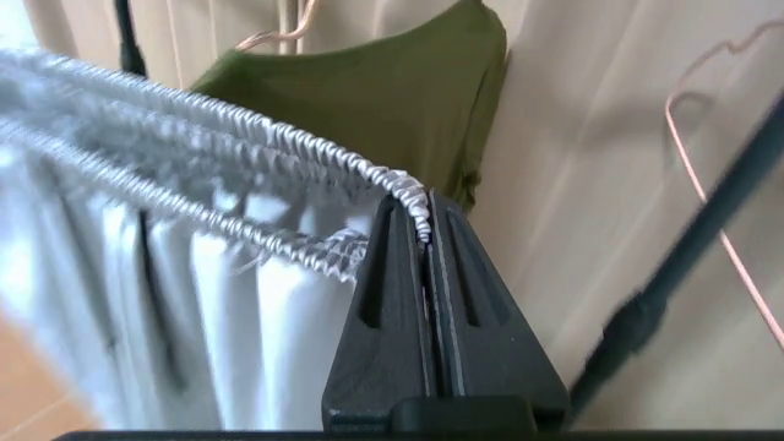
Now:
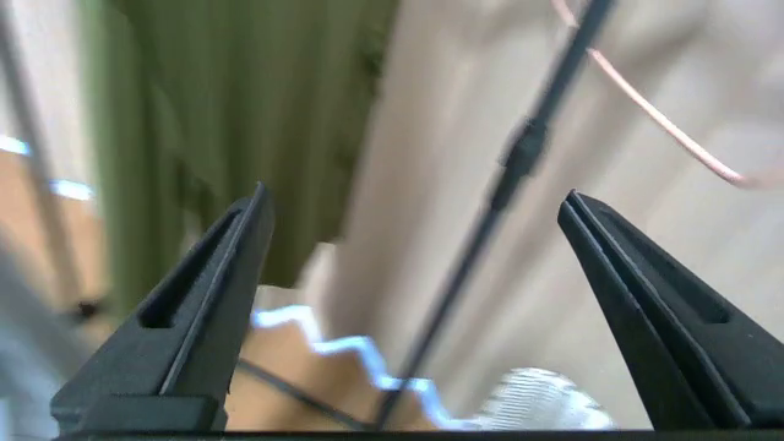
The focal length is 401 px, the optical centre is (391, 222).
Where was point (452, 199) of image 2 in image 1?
[549, 307]
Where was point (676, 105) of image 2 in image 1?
out of view
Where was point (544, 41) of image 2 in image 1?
[658, 157]
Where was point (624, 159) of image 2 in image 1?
[768, 289]
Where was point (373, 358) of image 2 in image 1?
out of view
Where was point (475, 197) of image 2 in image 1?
[576, 309]
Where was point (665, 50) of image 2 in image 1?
out of view
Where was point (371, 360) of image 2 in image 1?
out of view
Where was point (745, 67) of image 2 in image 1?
out of view
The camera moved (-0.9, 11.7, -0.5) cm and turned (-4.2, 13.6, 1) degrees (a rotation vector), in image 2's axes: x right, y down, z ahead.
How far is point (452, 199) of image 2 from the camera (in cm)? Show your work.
In image 1: (549, 307)
Lens distortion: small
Without the rotation = (549, 307) rotated by (4.2, -13.6, -1) degrees = (447, 271)
Disparity in y = 271 - 199 = 72 px
Pixels from centre = 271 - 222 = 49 px
Depth = (focal length · move down - pixels from centre · move ahead) / disparity = (401 · 11.7 - 49 · (-0.5)) / 72 = (4691.7 - (-24.5)) / 72 = 4716.2 / 72 = 65.5 cm
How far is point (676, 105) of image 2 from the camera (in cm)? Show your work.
In image 1: out of view, so can't triangulate
Estimated depth ≈ 47.8 cm
